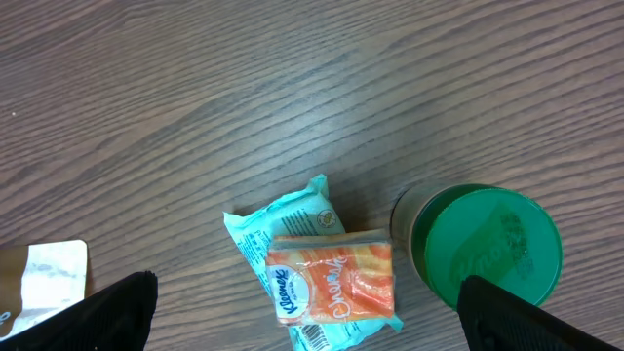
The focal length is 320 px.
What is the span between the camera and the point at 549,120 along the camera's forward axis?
0.227 metres

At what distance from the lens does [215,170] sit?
9.58 inches

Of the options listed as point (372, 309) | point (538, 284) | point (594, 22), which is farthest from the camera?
point (594, 22)

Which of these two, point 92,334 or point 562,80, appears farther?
point 562,80

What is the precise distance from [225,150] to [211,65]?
66 millimetres

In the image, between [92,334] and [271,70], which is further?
[271,70]

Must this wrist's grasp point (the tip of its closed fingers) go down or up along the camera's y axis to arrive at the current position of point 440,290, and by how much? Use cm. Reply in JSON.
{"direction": "down", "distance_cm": 2.2}

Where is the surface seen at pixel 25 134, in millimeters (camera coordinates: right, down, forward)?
(-228, -32, 252)

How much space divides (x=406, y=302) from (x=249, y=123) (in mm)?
180

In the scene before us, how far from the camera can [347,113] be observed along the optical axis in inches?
9.30

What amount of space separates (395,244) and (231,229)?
0.120 metres

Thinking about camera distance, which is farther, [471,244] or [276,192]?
[276,192]

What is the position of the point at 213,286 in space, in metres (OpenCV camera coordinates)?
(-0.075, 0.087, 0.246)

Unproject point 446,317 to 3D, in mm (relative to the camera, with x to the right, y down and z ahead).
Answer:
(103, 107, 235)

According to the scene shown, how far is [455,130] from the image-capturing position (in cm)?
23.2

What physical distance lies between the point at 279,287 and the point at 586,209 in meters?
0.226

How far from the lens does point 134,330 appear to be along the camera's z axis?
8.4cm

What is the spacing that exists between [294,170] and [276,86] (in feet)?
0.213

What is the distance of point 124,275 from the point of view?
0.820ft

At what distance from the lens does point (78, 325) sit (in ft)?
0.211

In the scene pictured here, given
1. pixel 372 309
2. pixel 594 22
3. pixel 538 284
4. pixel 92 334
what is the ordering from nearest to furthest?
pixel 92 334 → pixel 538 284 → pixel 372 309 → pixel 594 22

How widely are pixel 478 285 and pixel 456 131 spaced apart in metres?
0.171

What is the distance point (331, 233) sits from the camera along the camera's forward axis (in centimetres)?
21.0

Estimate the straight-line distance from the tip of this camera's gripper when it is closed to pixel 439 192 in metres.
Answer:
0.109

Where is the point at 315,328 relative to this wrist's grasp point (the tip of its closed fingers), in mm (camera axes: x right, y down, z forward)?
(5, 74, 128)

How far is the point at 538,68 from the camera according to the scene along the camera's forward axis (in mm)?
227

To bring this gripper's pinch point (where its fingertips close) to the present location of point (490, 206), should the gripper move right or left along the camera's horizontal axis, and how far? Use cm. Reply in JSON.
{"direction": "right", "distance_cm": 8.8}
